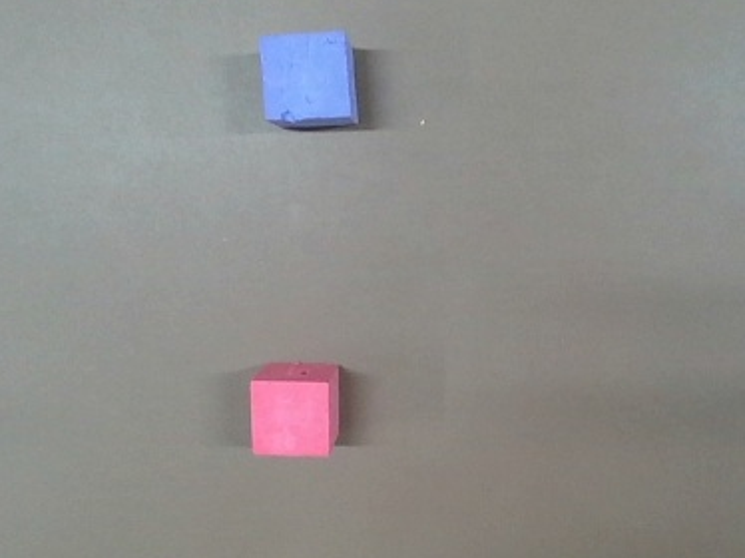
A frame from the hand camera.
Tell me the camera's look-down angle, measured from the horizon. Approximately 83°
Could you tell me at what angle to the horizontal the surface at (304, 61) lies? Approximately 7°
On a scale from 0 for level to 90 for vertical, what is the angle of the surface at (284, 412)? Approximately 3°
